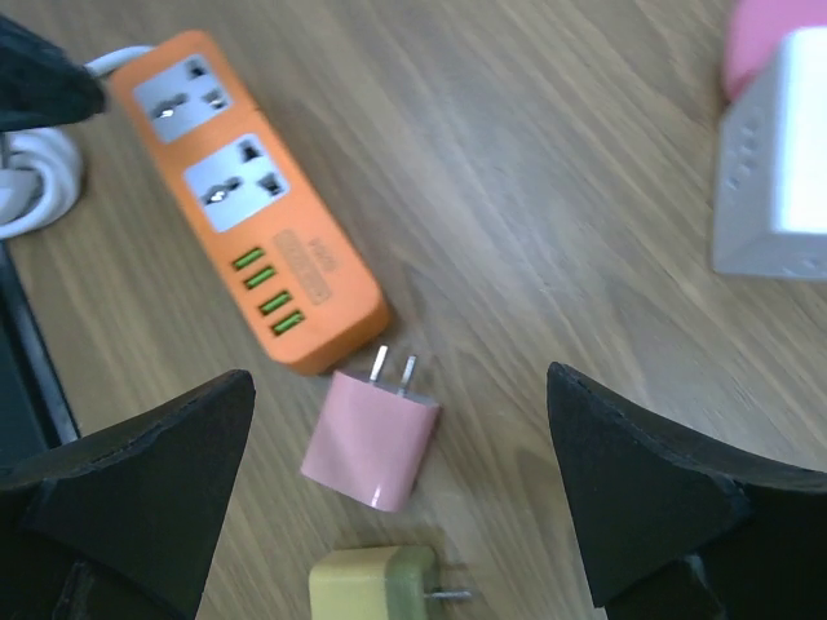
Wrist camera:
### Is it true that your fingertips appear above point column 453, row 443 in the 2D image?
yes

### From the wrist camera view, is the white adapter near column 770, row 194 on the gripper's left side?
no

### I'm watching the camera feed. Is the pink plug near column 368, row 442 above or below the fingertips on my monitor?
below

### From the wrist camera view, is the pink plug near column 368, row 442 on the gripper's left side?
yes

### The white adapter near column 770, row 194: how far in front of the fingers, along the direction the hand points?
approximately 3.3 cm

